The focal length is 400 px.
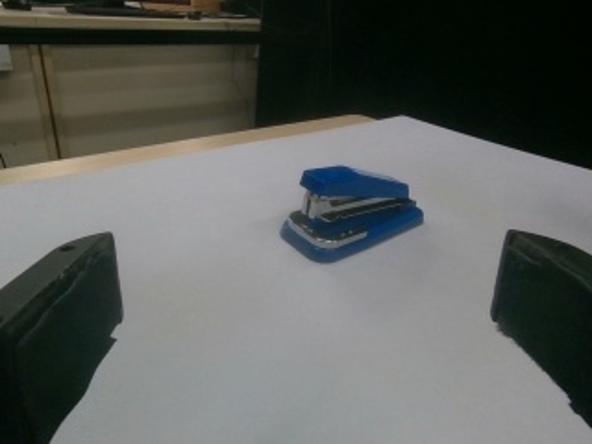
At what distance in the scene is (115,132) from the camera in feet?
4.859

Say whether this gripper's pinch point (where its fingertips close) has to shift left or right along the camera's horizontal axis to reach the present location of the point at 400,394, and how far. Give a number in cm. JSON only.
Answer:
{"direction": "right", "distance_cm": 5.2}

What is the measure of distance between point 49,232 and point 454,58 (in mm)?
935

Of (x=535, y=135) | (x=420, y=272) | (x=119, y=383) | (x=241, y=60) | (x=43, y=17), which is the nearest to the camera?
(x=119, y=383)

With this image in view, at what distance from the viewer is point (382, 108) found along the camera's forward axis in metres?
1.143

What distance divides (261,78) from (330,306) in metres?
1.461

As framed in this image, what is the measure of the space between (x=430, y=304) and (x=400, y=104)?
913 mm

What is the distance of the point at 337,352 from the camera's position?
0.229 metres

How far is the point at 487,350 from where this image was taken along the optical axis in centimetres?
24.6

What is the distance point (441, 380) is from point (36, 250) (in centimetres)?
27.6

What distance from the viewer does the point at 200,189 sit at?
38.9 cm

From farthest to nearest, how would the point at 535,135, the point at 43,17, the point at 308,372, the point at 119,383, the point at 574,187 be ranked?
the point at 43,17, the point at 535,135, the point at 574,187, the point at 308,372, the point at 119,383

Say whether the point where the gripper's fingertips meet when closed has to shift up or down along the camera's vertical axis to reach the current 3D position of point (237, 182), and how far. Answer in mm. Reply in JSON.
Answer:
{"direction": "up", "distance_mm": 48}

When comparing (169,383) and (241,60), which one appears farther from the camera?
(241,60)

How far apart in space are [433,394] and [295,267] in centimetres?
12.4

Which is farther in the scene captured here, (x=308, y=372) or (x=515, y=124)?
(x=515, y=124)

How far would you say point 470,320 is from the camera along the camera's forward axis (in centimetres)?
26.7

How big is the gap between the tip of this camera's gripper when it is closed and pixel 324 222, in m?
0.208

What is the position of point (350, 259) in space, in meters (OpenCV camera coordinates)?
(0.041, 0.029, 0.312)

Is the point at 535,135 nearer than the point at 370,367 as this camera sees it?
No

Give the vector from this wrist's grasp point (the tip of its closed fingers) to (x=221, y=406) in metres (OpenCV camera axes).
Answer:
(-0.037, 0.081, 0.075)

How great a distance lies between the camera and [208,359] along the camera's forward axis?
0.212 meters

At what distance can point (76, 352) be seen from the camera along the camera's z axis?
68mm

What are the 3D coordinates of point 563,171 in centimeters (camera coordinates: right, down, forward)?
(34.8, -6.6, 55.1)

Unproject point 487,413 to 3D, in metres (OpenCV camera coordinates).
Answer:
(0.095, 0.096, 0.207)

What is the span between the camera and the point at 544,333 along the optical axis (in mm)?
79

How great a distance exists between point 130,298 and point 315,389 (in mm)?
125
